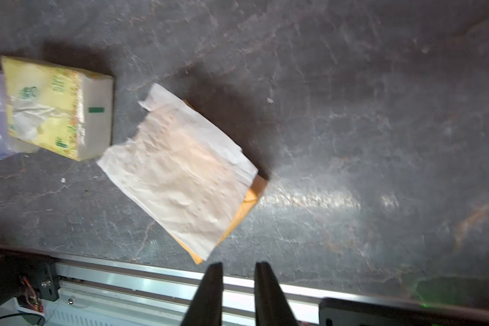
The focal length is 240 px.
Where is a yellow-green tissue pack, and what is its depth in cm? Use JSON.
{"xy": [61, 100], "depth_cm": 25.3}
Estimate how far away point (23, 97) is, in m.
0.263
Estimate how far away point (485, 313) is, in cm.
20.8
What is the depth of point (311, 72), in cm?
21.6
